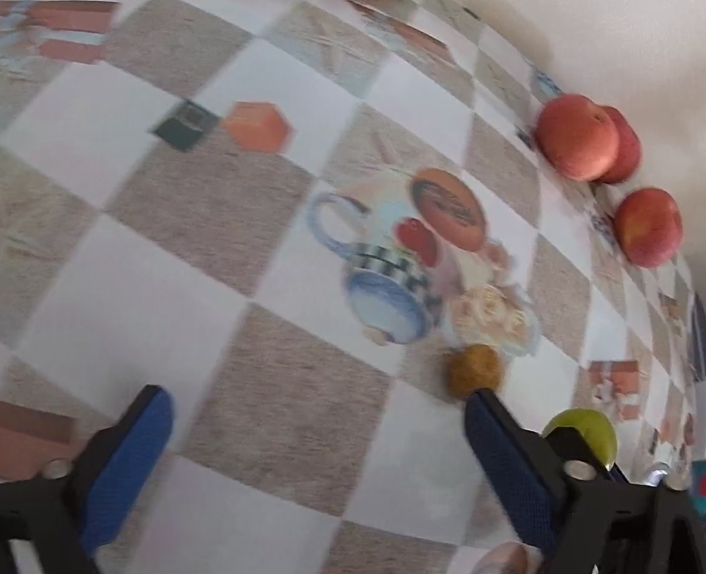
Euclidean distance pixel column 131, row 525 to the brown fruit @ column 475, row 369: 14.1 cm
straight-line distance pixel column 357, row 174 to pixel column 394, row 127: 4.3 cm
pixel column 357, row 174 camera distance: 16.8 cm
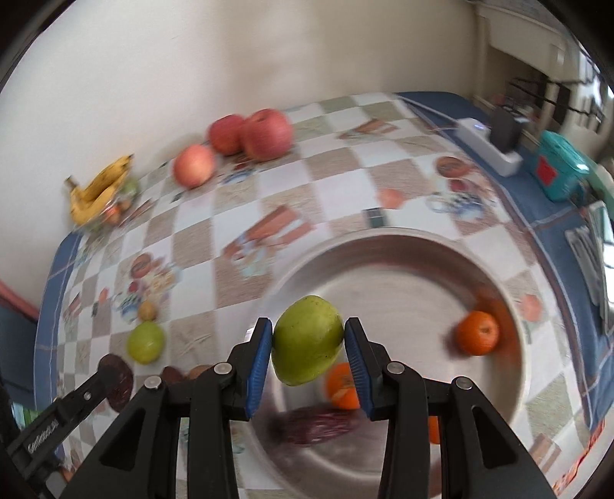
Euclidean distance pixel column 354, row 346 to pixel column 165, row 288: 24.4 cm
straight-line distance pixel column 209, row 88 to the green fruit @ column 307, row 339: 45.6 cm
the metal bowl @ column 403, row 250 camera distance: 18.8 cm
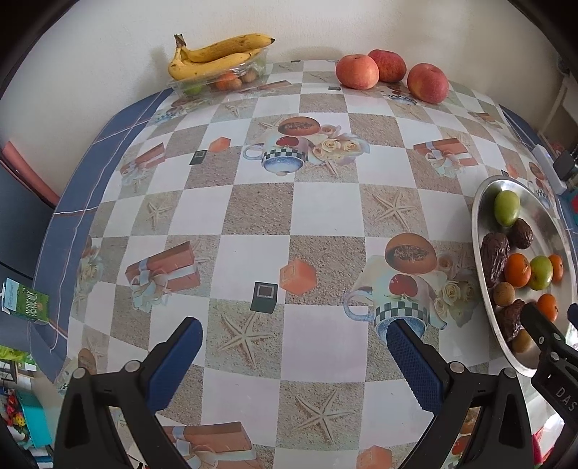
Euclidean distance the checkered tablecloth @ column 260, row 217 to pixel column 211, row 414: 18.3 cm
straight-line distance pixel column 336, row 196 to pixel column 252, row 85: 29.4 cm
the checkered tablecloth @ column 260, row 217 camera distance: 20.3 cm
